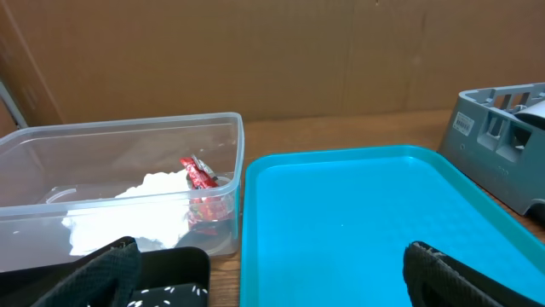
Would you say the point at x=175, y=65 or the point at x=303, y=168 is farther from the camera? The point at x=175, y=65 is more distant.
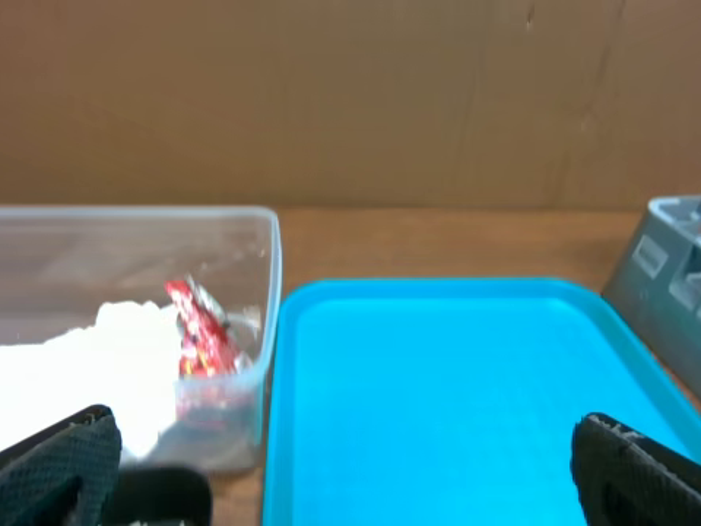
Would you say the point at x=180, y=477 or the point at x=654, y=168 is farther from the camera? The point at x=654, y=168 is more distant.
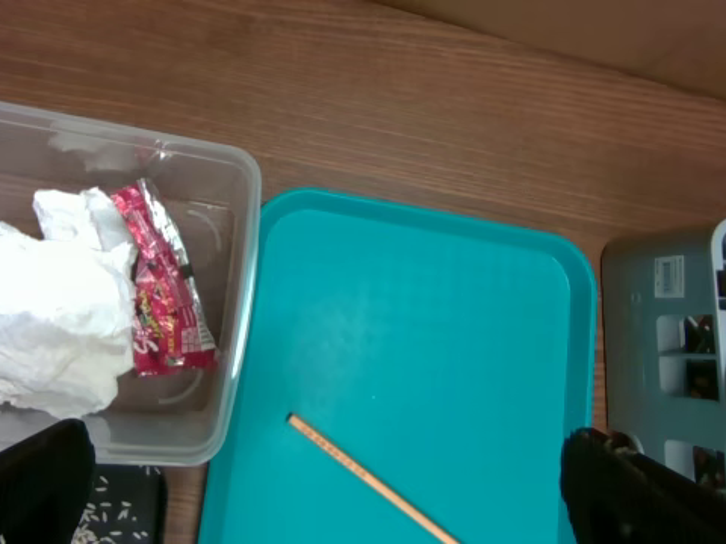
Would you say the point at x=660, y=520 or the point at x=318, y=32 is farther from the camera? The point at x=318, y=32 is more distant.
